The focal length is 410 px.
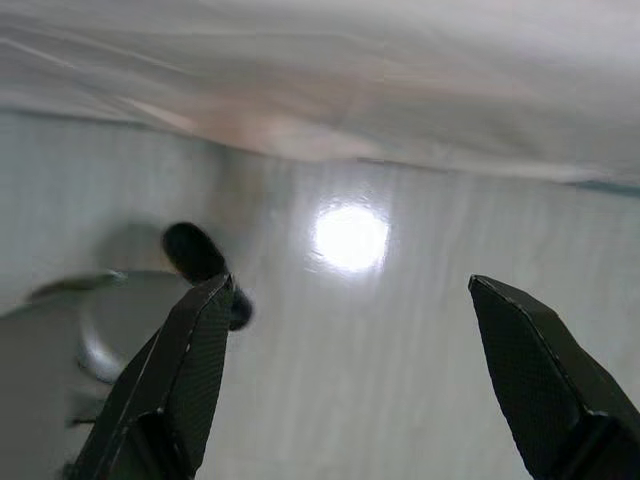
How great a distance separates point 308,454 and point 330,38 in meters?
0.665

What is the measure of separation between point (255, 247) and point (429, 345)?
0.338 m

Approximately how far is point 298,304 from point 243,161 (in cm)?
24.9

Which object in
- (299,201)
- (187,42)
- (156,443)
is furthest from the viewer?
(299,201)

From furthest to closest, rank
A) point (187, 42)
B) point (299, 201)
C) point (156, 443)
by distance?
1. point (299, 201)
2. point (187, 42)
3. point (156, 443)

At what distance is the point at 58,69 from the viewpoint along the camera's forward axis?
284mm

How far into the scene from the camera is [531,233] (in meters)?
0.685

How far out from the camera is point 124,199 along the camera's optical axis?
62.2cm

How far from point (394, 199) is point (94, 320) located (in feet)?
1.639

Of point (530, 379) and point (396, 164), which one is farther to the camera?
point (396, 164)

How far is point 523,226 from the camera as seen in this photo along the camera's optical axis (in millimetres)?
684

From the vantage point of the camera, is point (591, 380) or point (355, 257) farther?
point (355, 257)

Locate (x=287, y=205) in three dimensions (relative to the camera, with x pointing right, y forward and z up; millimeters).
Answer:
(-53, 656, 48)

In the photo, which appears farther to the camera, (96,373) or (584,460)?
(96,373)

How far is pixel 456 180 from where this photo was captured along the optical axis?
669 millimetres

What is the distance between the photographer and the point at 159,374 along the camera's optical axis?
0.072 m

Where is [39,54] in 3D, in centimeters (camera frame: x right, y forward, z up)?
(-18.2, 26.2, 11.7)

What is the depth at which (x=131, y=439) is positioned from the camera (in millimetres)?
63

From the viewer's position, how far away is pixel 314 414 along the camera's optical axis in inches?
26.61

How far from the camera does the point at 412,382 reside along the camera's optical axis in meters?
0.689

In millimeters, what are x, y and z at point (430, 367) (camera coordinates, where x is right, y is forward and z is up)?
(188, 691, -226)

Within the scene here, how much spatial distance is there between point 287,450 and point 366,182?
0.465 m

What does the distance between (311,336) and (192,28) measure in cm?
54.7
